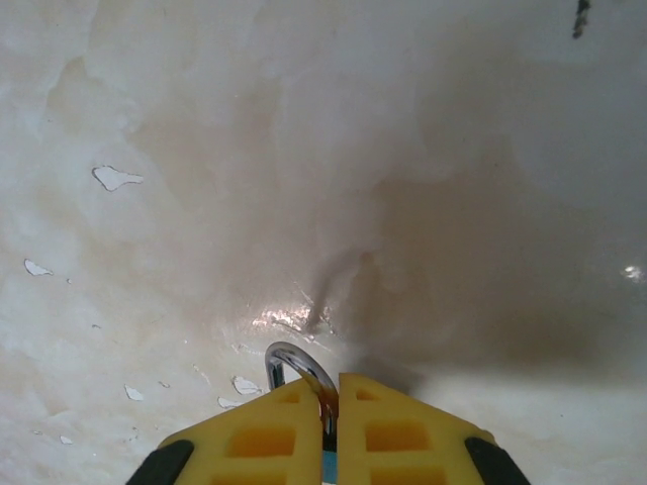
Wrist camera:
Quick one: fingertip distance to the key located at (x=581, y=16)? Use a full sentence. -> The separation between the fingertips and the key located at (x=581, y=16) measures 90mm.
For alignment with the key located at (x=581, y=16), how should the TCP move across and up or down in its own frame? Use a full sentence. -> Aligning the claw with the key located at (x=581, y=16) in the gripper frame takes 44mm right and 79mm up.
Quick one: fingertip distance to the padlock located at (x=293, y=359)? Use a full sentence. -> The separation between the fingertips and the padlock located at (x=293, y=359) measures 12mm.
